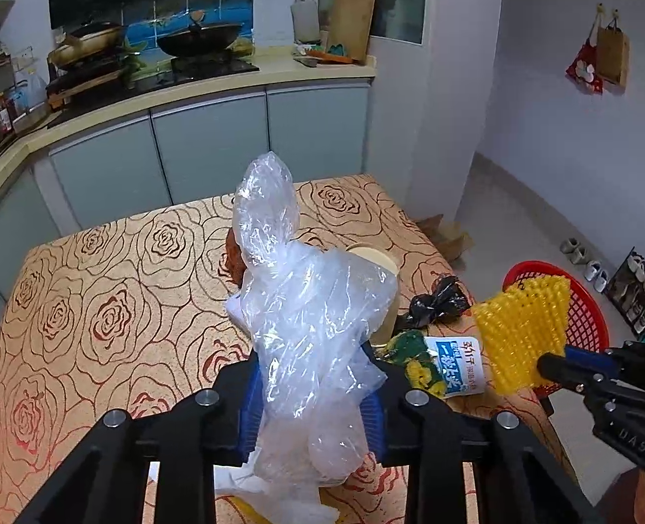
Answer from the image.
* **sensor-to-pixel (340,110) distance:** 98.4 centimetres
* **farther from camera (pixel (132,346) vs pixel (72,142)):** pixel (72,142)
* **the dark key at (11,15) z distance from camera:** not found
